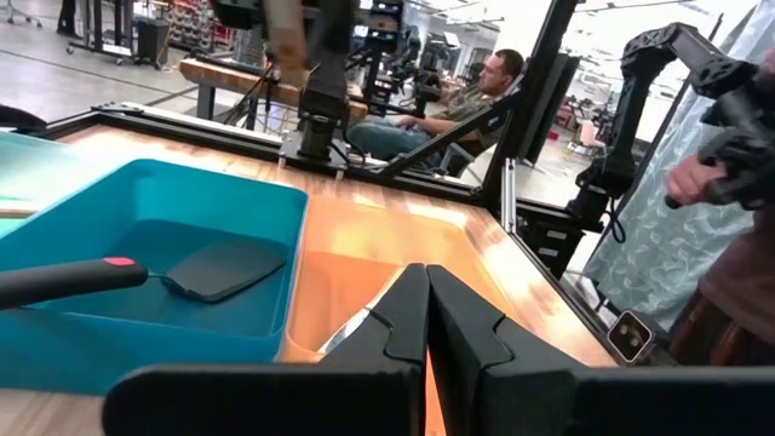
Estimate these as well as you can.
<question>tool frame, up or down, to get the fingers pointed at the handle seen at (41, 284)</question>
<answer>The gripper should go down.</answer>
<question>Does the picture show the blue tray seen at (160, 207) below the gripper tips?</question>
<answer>Nope.</answer>
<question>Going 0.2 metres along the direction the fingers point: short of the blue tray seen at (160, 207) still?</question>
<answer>yep</answer>
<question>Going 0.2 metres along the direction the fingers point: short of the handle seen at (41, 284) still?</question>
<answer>nope</answer>
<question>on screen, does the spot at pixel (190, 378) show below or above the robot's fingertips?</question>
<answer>The spot at pixel (190, 378) appears below the robot's fingertips in the picture.</answer>
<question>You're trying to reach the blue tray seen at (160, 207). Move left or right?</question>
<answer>The answer is left.</answer>
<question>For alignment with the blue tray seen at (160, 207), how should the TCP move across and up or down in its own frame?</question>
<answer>Shift 0.276 metres left and 0.083 metres down.</answer>
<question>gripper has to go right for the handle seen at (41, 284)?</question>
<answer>nope</answer>
